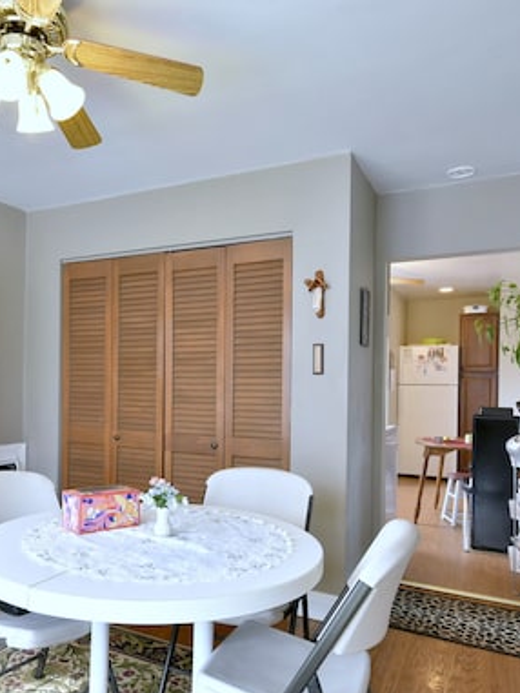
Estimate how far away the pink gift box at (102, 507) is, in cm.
192.3
